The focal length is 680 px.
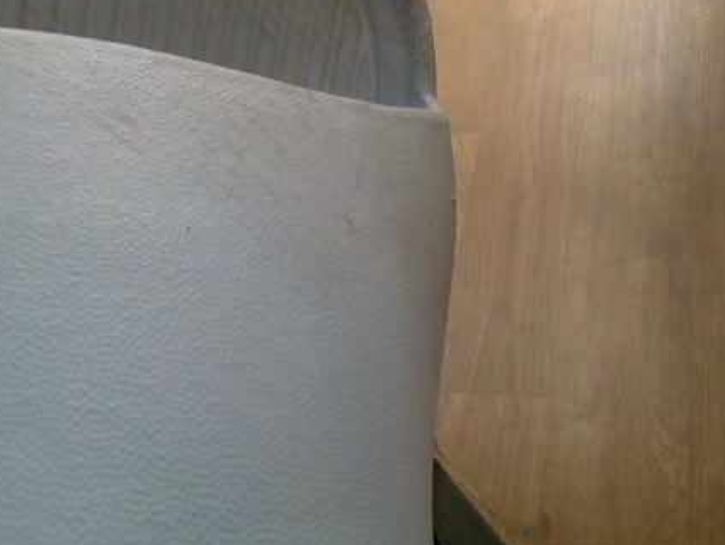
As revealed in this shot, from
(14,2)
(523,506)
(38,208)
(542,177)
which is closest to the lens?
(38,208)

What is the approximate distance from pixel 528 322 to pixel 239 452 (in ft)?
1.810

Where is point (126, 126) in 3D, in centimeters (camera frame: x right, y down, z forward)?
(-2.2, -1.4, 6.4)

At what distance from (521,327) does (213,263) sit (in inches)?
21.56

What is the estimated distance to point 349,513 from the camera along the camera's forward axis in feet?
0.209

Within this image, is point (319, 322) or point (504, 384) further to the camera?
point (504, 384)

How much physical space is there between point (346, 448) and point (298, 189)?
26 mm

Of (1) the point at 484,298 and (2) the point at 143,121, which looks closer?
(2) the point at 143,121

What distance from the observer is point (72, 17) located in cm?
8.7

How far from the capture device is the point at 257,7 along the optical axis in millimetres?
94

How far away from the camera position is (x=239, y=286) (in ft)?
0.207

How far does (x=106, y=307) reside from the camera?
59 mm

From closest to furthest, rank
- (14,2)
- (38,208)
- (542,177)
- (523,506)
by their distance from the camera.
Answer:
1. (38,208)
2. (14,2)
3. (523,506)
4. (542,177)

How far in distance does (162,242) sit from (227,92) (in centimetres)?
1.7

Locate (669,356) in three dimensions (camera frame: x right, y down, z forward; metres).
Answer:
(0.238, 0.066, 0.540)

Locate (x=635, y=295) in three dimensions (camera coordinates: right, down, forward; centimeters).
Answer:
(22.6, 2.0, 57.8)

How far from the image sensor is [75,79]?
64 mm

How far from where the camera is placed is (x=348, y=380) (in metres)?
0.066

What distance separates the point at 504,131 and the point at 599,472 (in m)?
0.370

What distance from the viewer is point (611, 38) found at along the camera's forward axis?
2.511ft

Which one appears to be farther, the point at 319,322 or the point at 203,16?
the point at 203,16

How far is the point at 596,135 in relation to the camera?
68.9cm

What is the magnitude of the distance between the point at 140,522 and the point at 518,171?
0.669 meters
